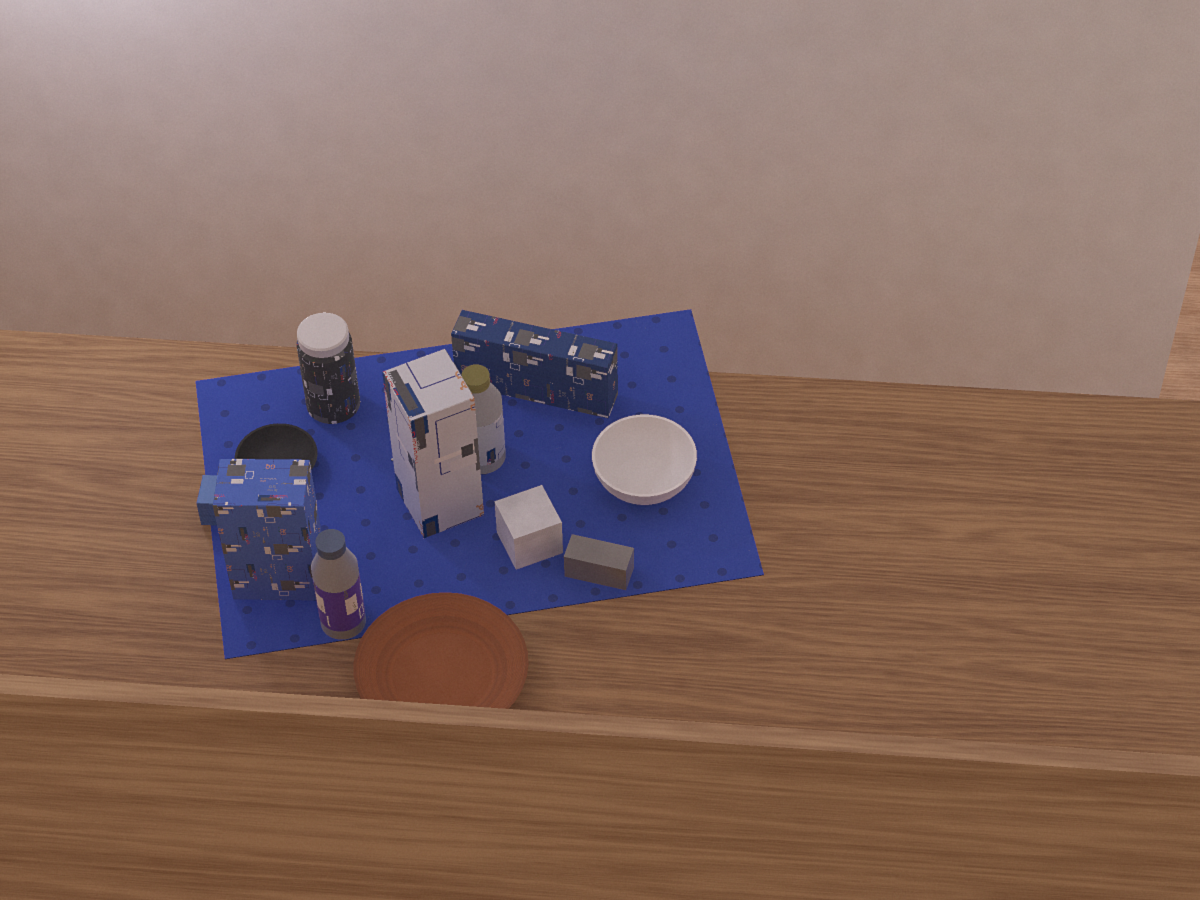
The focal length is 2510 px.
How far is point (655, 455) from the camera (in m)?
2.789
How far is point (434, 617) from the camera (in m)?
2.650
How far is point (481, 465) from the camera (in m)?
2.771
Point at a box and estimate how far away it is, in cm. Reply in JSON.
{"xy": [434, 442], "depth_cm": 261.5}
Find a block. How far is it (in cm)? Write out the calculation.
Position in the image: (599, 562)
Edge pixels: (564, 554), (632, 569)
Span in pixels = sqrt((632 - 564)^2 + (569 - 554)^2) = 70 px
Real span ≈ 7.5 cm
Distance = focal length * real span / span in pixels = 2510 * 7.5 / 70 = 268.9 cm
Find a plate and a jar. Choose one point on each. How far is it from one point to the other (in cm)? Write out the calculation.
Plate: at (442, 653), depth ≈ 263.0 cm
Jar: at (328, 368), depth ≈ 275.0 cm
Offset across the image ≈ 33.0 cm
Depth offset = 275.0 - 263.0 = 12.0 cm
Total distance = sqrt(offset across the image^2 + depth offset^2) = sqrt(33.0^2 + 12.0^2) = 35.1 cm
